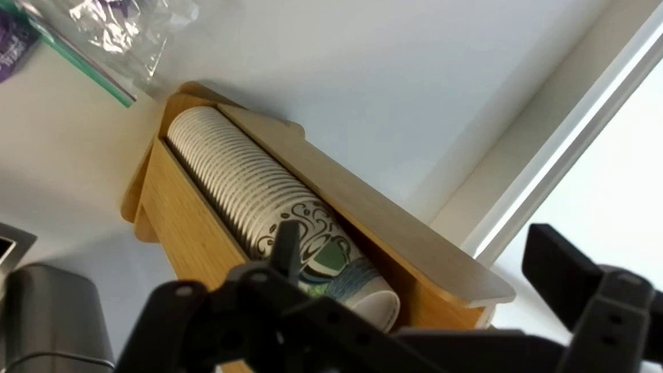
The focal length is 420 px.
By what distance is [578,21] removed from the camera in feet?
3.307

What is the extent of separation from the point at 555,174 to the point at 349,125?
0.596 metres

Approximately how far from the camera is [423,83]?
0.817 metres

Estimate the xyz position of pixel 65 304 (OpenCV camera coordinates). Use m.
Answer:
(-0.335, 0.149, 0.527)

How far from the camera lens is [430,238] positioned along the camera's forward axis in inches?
14.29

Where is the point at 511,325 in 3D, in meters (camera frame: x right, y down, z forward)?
(0.399, 0.309, 0.926)

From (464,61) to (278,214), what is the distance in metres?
0.657

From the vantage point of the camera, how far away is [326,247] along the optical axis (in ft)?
1.044

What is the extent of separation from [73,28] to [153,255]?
0.337 m

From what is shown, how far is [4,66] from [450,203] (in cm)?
89.9

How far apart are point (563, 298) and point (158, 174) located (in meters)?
0.486

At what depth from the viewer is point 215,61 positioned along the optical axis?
0.575 m

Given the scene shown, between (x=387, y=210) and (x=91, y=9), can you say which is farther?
(x=91, y=9)

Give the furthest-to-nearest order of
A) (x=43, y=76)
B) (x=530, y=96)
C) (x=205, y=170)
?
1. (x=530, y=96)
2. (x=43, y=76)
3. (x=205, y=170)

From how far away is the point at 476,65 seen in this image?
87.7 cm

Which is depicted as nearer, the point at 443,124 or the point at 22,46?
the point at 22,46

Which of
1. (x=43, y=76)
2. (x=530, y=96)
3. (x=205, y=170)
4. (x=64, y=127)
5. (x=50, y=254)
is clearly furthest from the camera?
(x=530, y=96)

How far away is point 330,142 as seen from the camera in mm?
753

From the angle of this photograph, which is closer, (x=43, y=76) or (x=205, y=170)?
(x=205, y=170)

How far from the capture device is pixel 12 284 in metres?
0.531

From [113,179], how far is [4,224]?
5.23 inches

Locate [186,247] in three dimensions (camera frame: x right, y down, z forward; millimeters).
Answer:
(-149, 62, 428)

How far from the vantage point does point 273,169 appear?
40.7 cm
